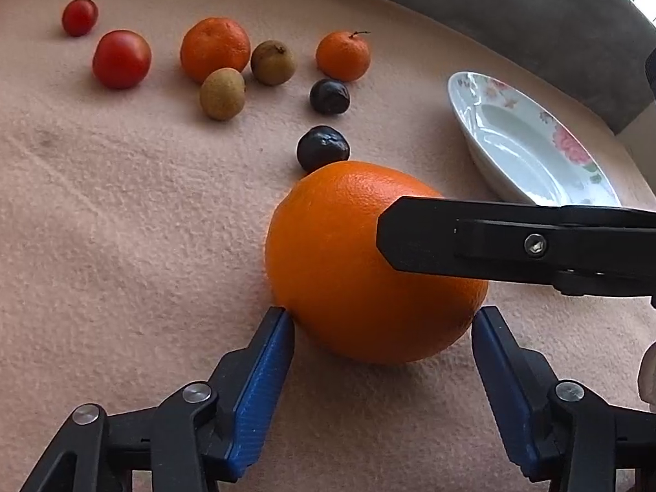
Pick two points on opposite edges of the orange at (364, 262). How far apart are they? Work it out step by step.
Real size ≈ 6.7 cm
Edges: (315, 171), (417, 359)
Apparent size = √((417 − 315)² + (359 − 171)²) = 214 px
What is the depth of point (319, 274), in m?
0.109
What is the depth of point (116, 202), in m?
0.130
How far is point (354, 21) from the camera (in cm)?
33.7
